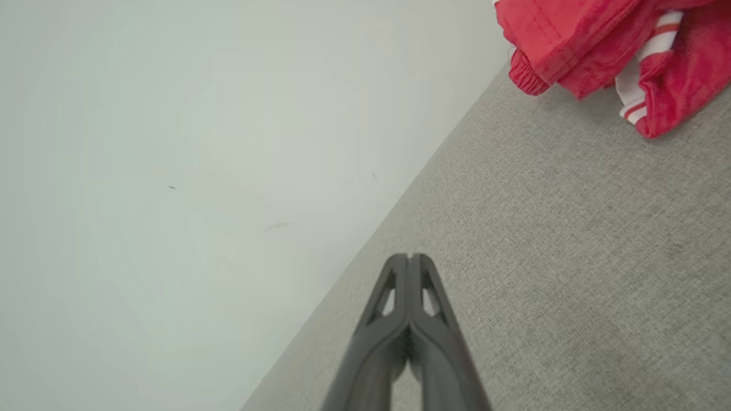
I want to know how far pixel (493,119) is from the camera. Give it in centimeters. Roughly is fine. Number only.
32
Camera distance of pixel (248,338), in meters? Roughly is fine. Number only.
0.76
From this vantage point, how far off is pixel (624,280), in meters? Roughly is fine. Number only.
0.14
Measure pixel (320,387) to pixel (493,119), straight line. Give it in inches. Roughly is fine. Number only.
11
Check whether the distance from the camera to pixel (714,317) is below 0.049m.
no
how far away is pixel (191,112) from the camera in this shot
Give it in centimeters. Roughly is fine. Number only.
59
